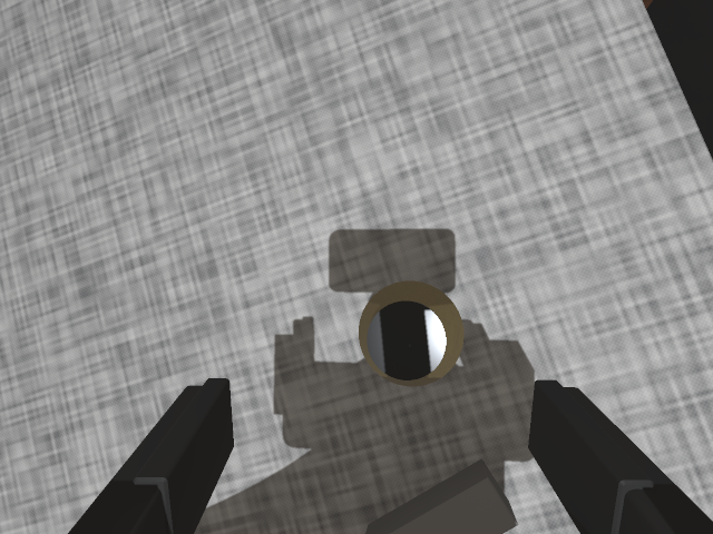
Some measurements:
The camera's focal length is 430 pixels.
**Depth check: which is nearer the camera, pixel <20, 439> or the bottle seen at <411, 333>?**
The bottle seen at <411, 333>

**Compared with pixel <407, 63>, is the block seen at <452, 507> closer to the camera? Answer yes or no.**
Yes

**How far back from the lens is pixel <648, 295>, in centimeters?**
25.3 centimeters

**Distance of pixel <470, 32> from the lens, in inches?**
11.2 inches

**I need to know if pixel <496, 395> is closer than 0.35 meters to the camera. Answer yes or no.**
Yes

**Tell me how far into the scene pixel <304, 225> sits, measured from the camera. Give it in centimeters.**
29.3 centimeters

